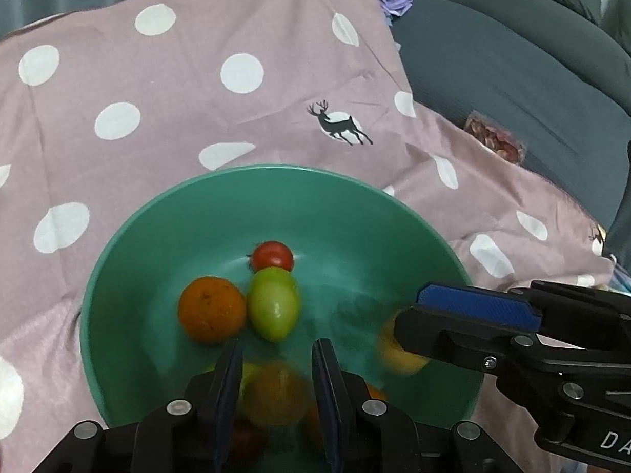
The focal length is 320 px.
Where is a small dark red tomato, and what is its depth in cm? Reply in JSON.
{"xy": [269, 254], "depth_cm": 22.8}
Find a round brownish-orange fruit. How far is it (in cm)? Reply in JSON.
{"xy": [212, 305], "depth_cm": 18.3}
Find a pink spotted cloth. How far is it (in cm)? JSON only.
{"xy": [73, 127], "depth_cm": 34.5}
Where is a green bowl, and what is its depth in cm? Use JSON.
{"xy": [363, 252], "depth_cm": 23.2}
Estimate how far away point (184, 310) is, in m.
0.18
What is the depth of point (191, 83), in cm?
40.7
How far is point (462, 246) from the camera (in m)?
0.30
